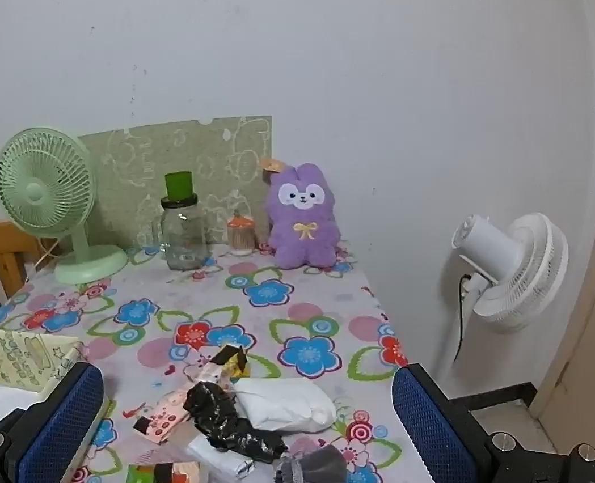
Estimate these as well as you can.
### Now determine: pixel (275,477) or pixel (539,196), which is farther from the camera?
pixel (539,196)

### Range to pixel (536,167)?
79.3 centimeters

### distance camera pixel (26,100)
60.3 centimeters

